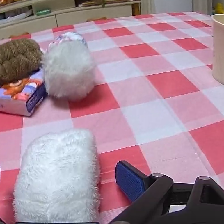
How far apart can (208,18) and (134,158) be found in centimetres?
53.0

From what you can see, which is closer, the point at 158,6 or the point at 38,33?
the point at 38,33

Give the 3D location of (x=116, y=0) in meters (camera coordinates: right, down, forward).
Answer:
(0.059, -0.685, 1.240)

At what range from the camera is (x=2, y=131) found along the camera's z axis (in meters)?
0.20

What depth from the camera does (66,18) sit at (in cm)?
121.1

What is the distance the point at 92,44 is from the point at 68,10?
976mm

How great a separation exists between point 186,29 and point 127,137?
35.3 cm

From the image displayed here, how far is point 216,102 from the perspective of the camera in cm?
23.2

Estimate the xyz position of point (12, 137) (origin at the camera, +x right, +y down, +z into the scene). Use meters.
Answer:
(-0.097, 0.025, 0.197)

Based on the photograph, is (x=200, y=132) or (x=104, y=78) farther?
(x=104, y=78)

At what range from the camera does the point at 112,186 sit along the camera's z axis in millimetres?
154

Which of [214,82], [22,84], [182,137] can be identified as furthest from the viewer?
[214,82]

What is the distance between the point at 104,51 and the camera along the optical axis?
13.97 inches

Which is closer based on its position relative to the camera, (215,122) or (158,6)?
(215,122)

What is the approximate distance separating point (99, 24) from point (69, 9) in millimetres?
846

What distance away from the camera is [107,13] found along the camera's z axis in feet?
4.12

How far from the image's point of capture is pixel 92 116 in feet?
0.72

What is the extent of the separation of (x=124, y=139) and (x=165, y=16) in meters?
0.46

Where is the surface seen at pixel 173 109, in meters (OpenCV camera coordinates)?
(0.065, -0.003, 0.225)

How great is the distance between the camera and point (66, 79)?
0.684 feet

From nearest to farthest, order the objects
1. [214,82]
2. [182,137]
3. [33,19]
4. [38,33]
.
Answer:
[182,137]
[214,82]
[38,33]
[33,19]

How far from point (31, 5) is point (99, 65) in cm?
115.2

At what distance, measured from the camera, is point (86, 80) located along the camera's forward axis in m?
0.22
